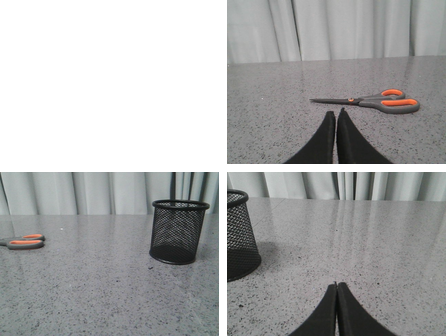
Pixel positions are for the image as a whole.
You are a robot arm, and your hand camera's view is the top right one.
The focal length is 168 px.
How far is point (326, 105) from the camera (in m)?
0.320
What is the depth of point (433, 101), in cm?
32.6
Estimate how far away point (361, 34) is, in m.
0.576
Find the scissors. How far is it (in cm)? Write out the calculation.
Position in the image: (370, 101)
Endpoints: (311, 101), (417, 101)
Apparent size = 417 - 311 = 106 px
True size ≈ 19.8 cm
Distance = focal length * true size / apparent size = 168 * 19.8 / 106 = 31.4 cm
